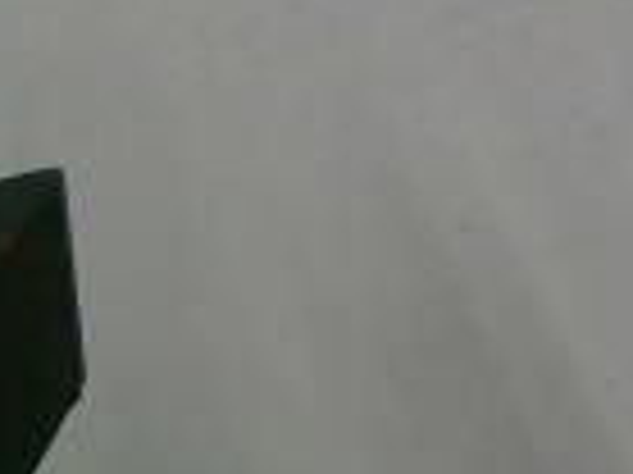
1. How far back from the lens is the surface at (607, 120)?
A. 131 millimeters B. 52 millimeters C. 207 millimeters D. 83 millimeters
C. 207 millimeters
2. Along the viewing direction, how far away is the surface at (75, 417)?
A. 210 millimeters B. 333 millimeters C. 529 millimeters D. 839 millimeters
A. 210 millimeters
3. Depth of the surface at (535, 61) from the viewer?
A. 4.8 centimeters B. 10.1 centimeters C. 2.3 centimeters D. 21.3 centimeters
D. 21.3 centimeters
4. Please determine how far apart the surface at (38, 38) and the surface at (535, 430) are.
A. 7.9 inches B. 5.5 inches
B. 5.5 inches
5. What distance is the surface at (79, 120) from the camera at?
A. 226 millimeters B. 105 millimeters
A. 226 millimeters
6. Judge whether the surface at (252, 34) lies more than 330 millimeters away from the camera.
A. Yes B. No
B. No
